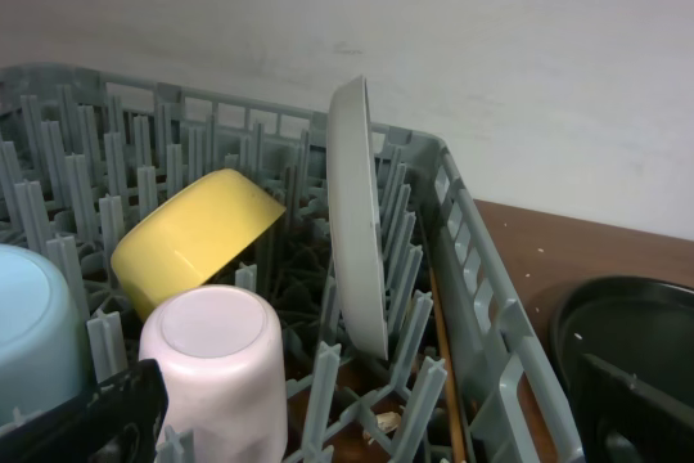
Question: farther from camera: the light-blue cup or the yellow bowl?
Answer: yellow bowl

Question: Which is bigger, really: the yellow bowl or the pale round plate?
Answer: pale round plate

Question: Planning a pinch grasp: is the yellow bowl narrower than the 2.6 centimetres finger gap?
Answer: no

